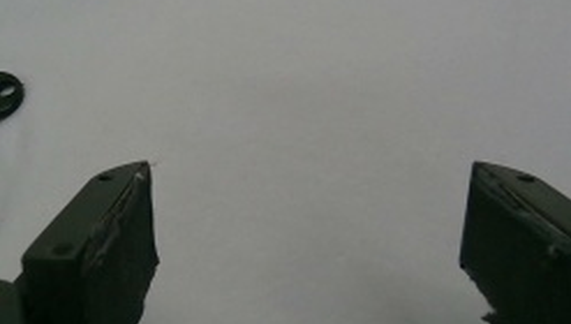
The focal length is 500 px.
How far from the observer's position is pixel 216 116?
16.6 centimetres

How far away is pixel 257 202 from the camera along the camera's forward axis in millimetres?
147

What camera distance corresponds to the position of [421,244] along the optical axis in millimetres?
137

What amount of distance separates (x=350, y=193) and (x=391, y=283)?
2.9 cm

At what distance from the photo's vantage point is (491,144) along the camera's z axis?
0.15 meters

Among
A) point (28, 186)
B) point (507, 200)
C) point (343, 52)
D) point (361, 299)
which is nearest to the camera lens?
point (507, 200)

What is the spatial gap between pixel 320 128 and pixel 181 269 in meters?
0.06

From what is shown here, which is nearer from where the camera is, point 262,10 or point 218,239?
point 218,239

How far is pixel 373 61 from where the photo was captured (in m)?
0.17

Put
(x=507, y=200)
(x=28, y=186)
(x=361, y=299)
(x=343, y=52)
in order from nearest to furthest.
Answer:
(x=507, y=200)
(x=361, y=299)
(x=28, y=186)
(x=343, y=52)

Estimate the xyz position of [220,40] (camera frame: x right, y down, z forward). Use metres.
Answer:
(-0.024, -0.045, 0.186)

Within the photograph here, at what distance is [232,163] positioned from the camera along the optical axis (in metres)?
0.16

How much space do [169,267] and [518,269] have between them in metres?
0.09

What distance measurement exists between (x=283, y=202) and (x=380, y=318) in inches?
1.65

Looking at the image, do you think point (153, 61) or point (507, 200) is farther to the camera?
point (153, 61)

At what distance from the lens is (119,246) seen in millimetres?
77

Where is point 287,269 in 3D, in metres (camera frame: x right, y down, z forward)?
(0.000, 0.029, 0.136)

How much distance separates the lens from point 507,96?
163 millimetres

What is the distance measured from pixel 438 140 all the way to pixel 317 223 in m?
0.05

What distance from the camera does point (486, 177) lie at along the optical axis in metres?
0.09

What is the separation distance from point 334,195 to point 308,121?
0.093 feet

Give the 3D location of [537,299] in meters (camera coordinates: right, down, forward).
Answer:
(0.038, 0.021, 0.076)

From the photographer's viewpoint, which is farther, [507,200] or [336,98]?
[336,98]
